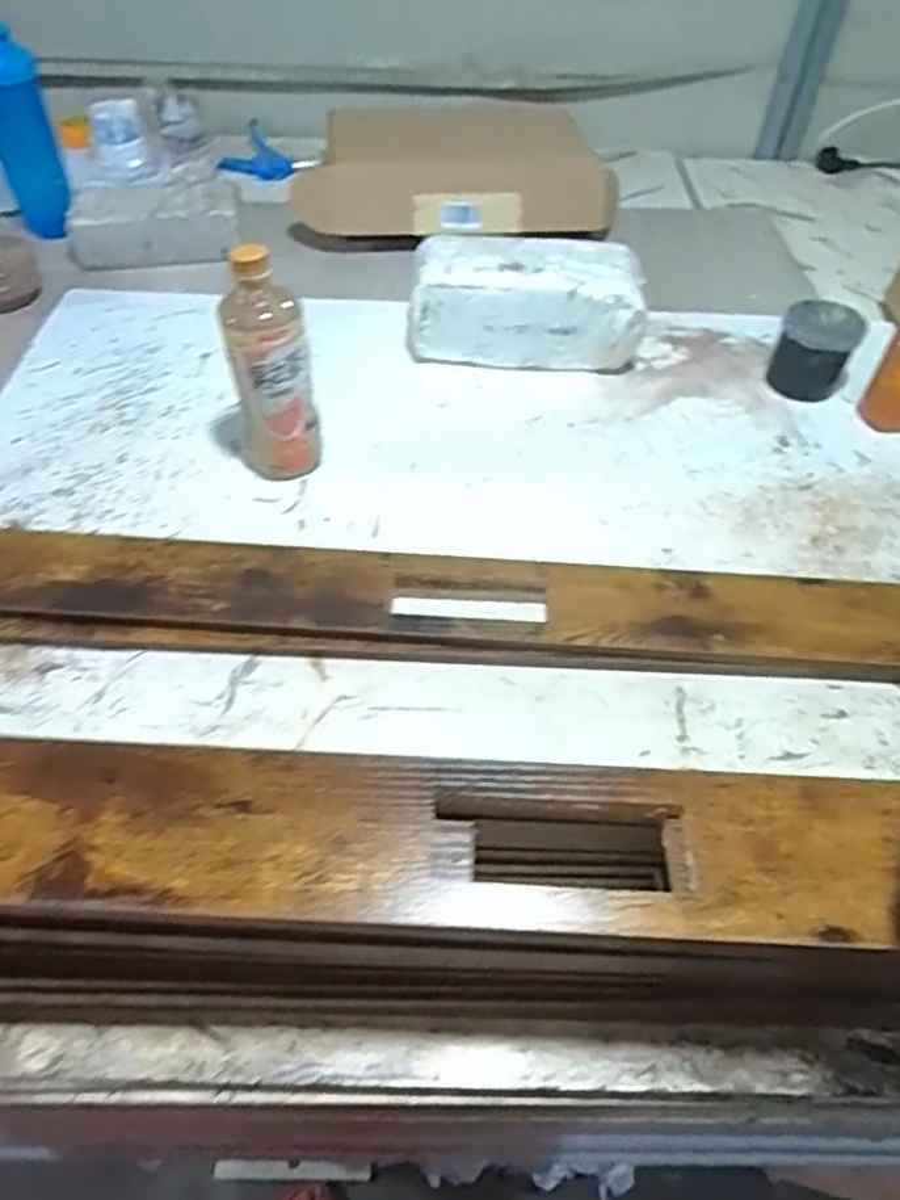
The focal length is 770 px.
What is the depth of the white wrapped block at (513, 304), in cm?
83.0
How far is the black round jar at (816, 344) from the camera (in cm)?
82.5
